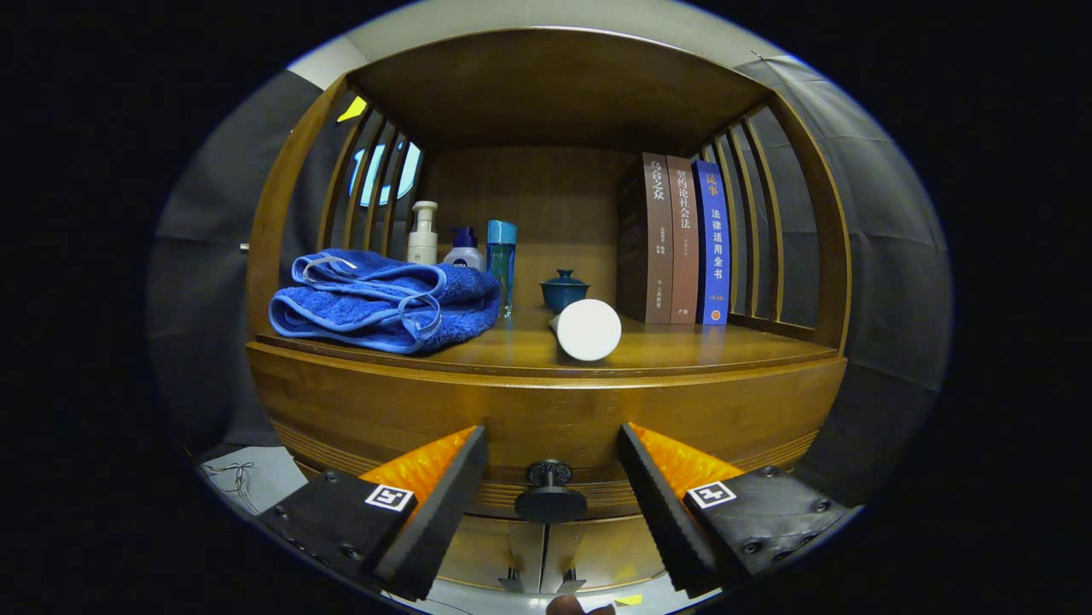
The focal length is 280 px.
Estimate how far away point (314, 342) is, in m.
0.153
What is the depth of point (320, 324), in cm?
14.8
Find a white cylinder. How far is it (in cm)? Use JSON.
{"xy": [587, 330], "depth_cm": 15.2}
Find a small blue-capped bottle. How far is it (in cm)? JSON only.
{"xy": [464, 249], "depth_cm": 36.8}
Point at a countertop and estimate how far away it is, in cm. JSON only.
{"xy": [682, 347], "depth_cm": 20.2}
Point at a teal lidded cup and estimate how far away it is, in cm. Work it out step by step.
Pixel: (563, 290)
Edges: (543, 300), (579, 279)
Apparent size = √((579 - 543)² + (300 - 279)²) = 42 px
Real size ≈ 5.8 cm
Distance = focal length × real size / apparent size = 280 × 5.8 / 42 = 38.7 cm
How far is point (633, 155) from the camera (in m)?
0.456
